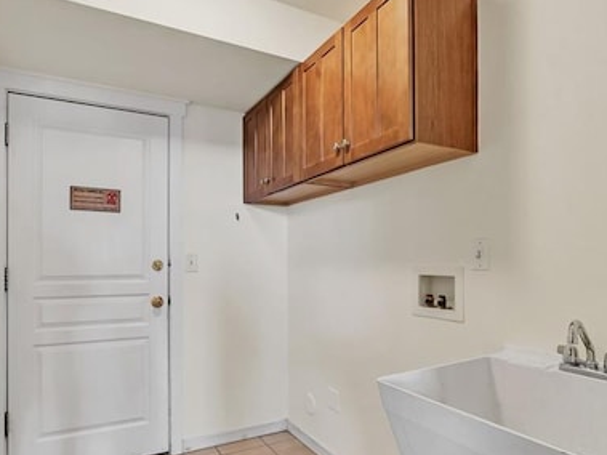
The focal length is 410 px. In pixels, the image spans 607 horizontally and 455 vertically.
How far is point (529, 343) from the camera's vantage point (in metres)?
1.34

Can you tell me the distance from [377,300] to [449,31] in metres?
1.16

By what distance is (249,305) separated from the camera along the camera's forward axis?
9.03ft

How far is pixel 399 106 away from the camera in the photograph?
1457 mm

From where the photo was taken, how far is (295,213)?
2825mm

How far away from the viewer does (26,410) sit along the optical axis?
6.82ft

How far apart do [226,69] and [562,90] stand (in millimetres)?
1565

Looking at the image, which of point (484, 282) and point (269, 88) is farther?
point (269, 88)

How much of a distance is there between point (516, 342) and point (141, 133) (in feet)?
7.47

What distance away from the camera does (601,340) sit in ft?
3.82

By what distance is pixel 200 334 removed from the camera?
2.59 m

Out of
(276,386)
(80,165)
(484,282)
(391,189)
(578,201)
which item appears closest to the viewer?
(578,201)

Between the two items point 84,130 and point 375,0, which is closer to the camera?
point 375,0

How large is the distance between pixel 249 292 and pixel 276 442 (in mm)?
1018

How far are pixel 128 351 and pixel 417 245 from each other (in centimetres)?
179

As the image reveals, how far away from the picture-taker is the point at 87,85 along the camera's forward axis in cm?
239

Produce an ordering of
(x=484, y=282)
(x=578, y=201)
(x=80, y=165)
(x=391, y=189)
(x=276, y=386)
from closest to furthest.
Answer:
1. (x=578, y=201)
2. (x=484, y=282)
3. (x=391, y=189)
4. (x=80, y=165)
5. (x=276, y=386)

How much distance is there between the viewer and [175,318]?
8.19 feet

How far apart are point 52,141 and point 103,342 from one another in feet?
3.87

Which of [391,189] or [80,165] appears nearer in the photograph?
[391,189]

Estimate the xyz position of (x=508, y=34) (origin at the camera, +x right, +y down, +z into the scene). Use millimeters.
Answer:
(704, -656, 1495)

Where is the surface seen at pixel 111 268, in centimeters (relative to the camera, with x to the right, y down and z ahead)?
(-115, 25, 236)

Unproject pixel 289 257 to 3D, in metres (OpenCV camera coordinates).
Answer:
(-0.11, 0.23, 2.88)
